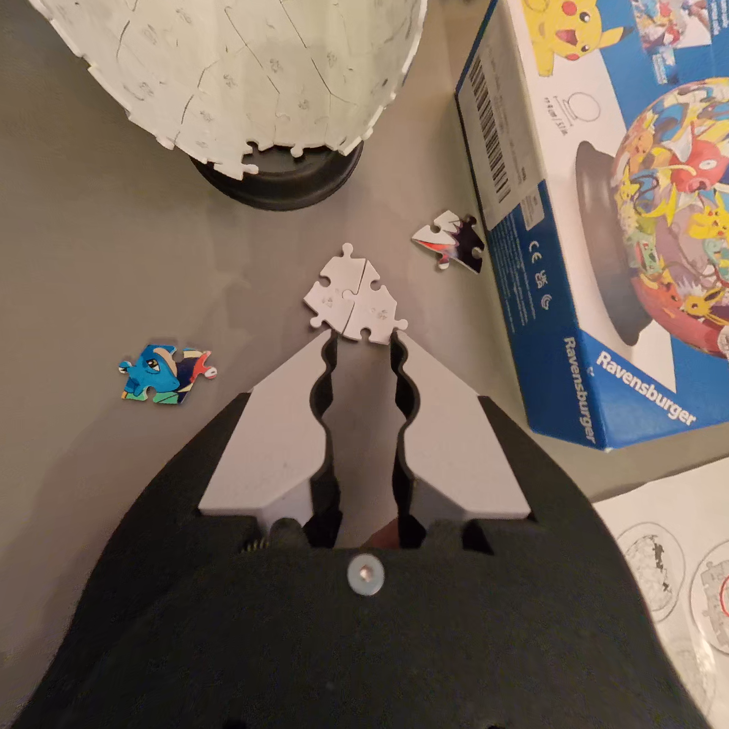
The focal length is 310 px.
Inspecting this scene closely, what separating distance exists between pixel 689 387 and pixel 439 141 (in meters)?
0.164

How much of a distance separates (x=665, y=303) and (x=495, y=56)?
0.416ft

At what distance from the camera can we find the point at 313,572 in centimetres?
5.0

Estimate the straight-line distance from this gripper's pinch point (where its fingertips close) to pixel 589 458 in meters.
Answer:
0.140

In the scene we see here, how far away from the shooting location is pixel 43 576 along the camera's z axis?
0.436 ft

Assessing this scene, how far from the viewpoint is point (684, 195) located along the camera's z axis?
12.5 centimetres

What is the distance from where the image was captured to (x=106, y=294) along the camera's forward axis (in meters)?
0.143

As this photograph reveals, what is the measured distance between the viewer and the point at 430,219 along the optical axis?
6.45 inches

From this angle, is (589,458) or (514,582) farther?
(589,458)

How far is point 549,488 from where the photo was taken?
6.8 centimetres

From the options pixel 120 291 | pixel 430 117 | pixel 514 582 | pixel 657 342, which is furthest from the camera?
pixel 430 117

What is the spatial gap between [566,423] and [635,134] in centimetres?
12.2

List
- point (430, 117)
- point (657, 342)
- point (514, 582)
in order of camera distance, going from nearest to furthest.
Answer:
point (514, 582) → point (657, 342) → point (430, 117)

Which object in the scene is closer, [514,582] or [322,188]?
[514,582]

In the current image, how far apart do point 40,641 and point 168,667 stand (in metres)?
0.165

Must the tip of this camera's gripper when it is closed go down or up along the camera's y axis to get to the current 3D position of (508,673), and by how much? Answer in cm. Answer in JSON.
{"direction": "down", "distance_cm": 5.5}

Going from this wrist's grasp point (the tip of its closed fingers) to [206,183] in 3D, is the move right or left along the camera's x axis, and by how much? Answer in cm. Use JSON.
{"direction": "left", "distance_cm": 7.8}

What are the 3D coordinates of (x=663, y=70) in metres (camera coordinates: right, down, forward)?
(0.124, -0.122, 0.126)

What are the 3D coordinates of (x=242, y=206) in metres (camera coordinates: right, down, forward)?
(-0.061, -0.079, 0.152)

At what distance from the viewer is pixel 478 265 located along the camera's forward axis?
0.162 metres

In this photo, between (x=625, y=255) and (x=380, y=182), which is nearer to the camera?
(x=625, y=255)

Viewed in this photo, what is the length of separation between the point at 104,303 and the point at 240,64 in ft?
0.420

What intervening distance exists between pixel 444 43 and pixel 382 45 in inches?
2.94

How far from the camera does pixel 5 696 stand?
128 millimetres

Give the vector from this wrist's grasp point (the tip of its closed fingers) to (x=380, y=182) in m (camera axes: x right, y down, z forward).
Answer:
(0.008, -0.081, 0.009)

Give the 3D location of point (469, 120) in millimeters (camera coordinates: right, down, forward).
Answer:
(55, -128, 160)

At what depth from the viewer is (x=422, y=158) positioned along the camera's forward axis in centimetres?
16.5
